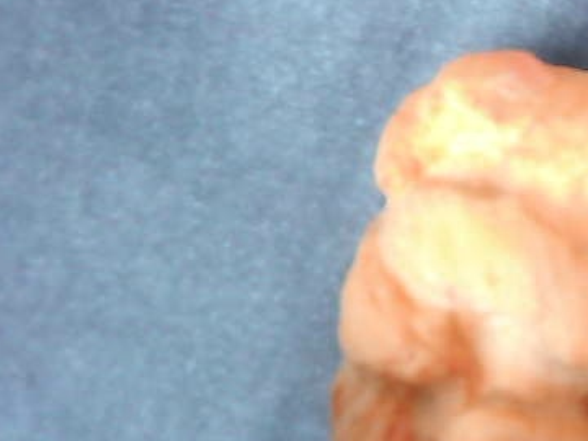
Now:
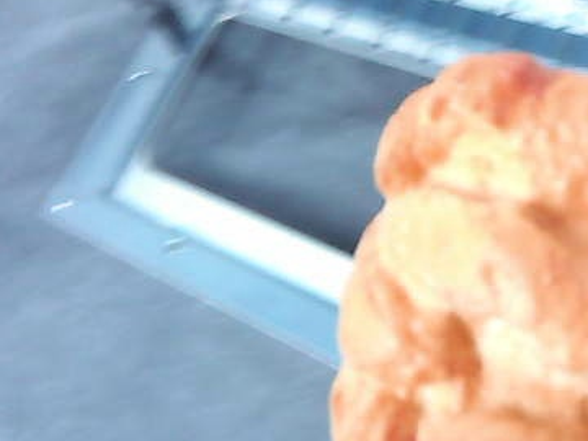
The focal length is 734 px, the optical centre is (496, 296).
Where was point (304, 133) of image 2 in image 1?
out of view
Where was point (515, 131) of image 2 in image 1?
moved
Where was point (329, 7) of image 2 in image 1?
out of view
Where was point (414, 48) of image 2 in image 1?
out of view
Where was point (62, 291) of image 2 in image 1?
out of view
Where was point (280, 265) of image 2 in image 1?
out of view
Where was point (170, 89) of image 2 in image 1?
out of view
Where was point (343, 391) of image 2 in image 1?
moved
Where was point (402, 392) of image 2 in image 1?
moved
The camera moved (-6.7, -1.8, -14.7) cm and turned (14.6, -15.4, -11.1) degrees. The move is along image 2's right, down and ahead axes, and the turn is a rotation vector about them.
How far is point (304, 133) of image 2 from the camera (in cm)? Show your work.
Match in image 1: out of view, so can't triangulate
Depth ≈ 38.3 cm
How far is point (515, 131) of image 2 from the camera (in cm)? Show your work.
Match in image 1: it moved, so can't triangulate
Depth ≈ 8.8 cm
